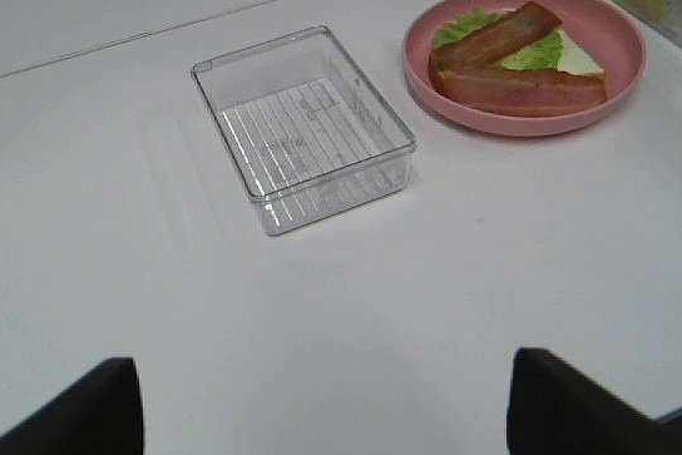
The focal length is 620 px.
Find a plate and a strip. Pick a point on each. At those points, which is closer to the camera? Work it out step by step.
Plate: pixel (597, 25), depth ≈ 58.7 cm
Strip: pixel (542, 92), depth ≈ 51.7 cm
Compare the depths: 51.7 < 58.7
Closer to the camera: strip
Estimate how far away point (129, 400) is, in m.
0.112
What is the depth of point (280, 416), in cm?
38.0
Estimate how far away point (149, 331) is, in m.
0.430
